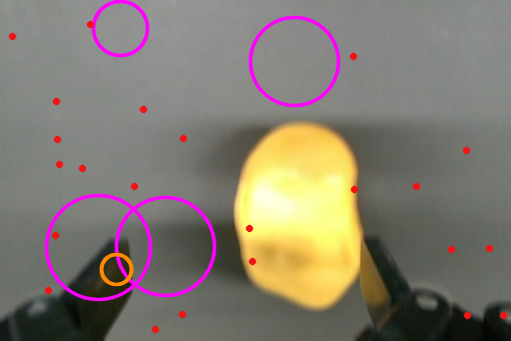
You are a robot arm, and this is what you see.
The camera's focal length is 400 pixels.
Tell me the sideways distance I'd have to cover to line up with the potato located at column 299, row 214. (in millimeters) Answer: right by 22mm
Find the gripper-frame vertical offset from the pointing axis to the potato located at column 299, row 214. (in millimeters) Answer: up by 19mm
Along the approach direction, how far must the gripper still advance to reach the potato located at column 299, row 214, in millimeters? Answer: 7mm
